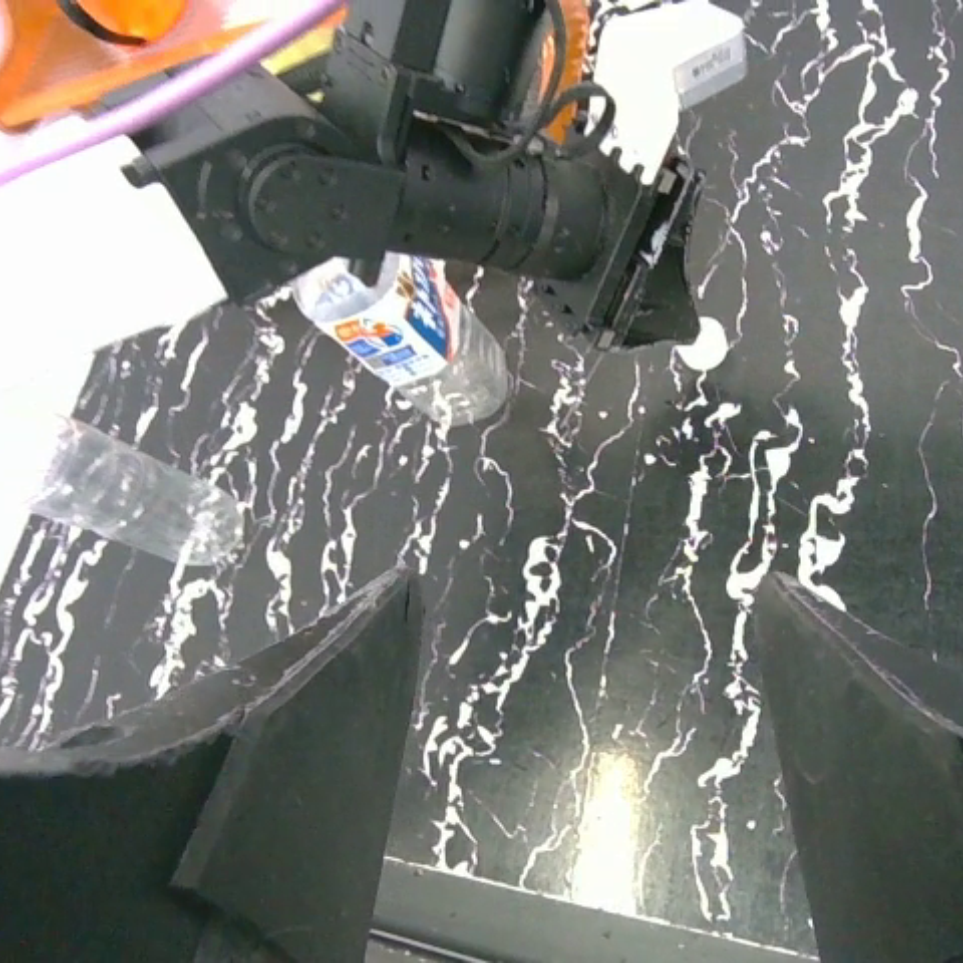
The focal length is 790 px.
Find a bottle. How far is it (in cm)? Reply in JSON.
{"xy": [406, 326], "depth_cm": 45.5}
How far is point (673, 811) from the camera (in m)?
0.414
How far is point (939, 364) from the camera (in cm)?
44.8
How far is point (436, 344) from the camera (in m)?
0.477
